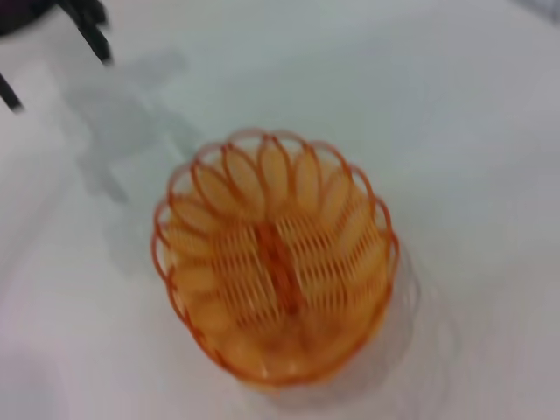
Input: Need the closer of the basket near (275,290) and point (164,120) to the camera.
Output: Should be the basket near (275,290).
